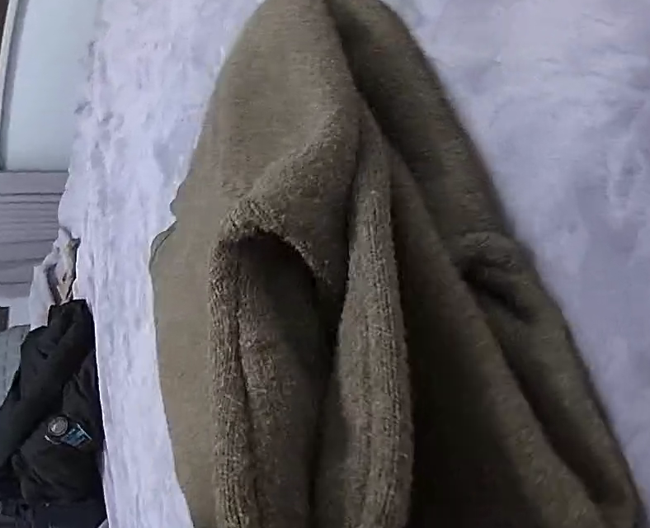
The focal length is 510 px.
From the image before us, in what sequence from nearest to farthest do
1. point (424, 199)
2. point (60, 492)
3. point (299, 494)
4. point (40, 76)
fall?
point (299, 494) < point (424, 199) < point (60, 492) < point (40, 76)

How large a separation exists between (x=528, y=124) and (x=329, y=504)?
0.109 metres

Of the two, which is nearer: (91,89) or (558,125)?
(558,125)

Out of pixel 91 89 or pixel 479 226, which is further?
pixel 91 89

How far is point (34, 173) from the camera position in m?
1.885

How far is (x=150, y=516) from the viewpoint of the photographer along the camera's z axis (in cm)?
53.3

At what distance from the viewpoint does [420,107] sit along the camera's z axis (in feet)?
0.521

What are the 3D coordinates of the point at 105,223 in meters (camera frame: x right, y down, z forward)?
(-0.359, -0.081, 0.790)

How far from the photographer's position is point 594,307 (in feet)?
0.342

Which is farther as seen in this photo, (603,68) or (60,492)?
(60,492)

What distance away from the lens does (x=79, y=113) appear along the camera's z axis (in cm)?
125.6

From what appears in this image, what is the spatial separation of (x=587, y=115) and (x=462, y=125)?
0.044 metres

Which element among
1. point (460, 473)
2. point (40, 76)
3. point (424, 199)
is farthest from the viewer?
point (40, 76)

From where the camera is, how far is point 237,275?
0.379ft

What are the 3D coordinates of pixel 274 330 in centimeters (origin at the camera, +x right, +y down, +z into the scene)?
(-1.1, 1.4, 11.1)

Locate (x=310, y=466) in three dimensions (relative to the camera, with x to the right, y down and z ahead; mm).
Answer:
(-3, 41, 99)

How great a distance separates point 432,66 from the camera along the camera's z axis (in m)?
0.162

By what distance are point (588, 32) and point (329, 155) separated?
0.252 ft

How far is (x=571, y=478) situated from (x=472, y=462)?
0.026 m

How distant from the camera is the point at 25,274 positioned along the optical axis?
2.136 meters

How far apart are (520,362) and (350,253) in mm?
48

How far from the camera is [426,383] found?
0.406 feet
